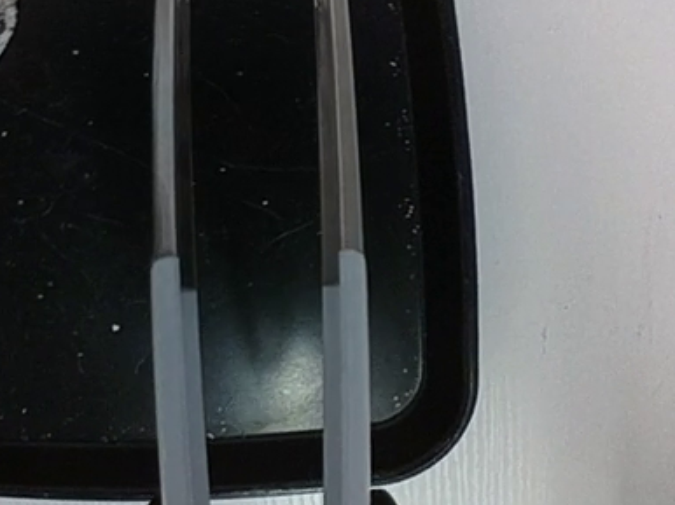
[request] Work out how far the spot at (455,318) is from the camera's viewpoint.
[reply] 22.0 centimeters
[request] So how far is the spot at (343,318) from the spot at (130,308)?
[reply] 17.0 centimeters
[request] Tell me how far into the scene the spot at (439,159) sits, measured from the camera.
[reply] 21.7 centimeters
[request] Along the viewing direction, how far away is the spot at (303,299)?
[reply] 23.4 centimeters
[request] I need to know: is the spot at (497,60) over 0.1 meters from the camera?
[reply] yes
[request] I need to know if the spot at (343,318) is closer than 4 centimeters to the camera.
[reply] no
